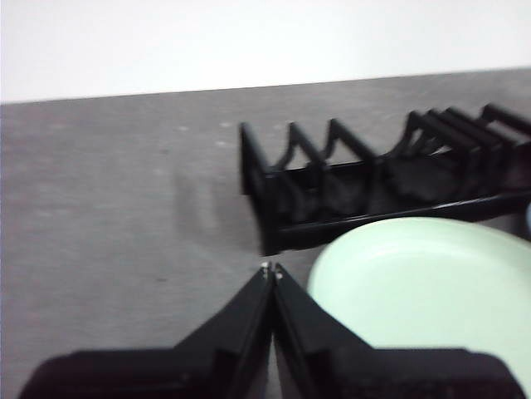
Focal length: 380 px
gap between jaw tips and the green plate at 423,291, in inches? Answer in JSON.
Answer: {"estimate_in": 7.9}
